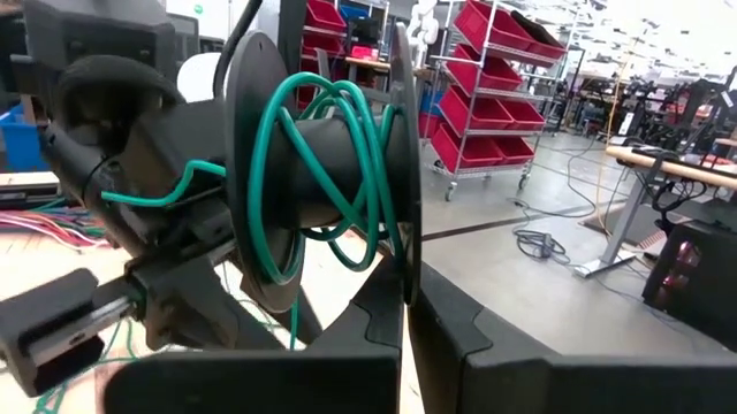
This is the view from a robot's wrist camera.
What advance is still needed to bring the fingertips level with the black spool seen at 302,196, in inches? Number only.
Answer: 0.5
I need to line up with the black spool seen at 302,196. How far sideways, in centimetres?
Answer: left: 3.2
